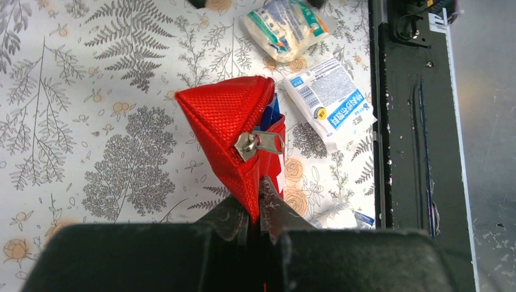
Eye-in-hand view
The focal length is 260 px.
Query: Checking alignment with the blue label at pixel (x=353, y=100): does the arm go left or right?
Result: Right.
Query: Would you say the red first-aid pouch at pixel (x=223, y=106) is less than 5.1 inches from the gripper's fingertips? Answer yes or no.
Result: Yes.
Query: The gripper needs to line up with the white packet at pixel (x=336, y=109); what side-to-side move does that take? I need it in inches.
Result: Right by 4 inches.
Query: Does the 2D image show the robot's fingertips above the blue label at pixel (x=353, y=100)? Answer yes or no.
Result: No.
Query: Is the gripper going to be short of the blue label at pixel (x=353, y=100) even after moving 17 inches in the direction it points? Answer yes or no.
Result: No.
